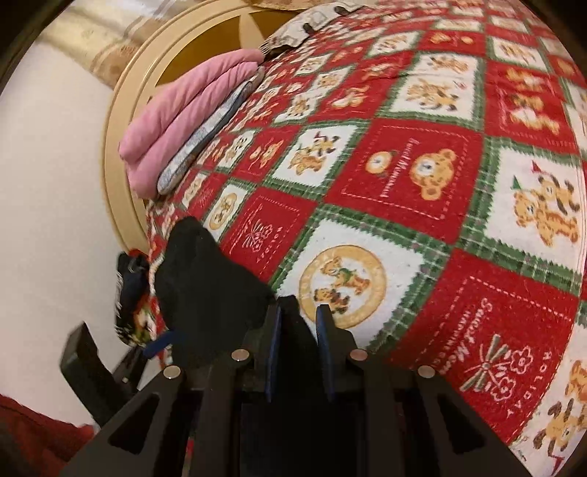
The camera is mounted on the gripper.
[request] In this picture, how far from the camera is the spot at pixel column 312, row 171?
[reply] 18.2 cm.
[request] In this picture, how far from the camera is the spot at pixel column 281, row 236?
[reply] 17.1 cm.
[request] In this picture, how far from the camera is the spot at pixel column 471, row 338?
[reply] 7.3 cm.
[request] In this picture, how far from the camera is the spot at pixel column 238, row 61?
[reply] 48.9 cm.
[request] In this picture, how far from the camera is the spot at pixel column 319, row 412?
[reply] 9.5 cm.
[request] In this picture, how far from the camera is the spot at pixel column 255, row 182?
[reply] 24.1 cm.
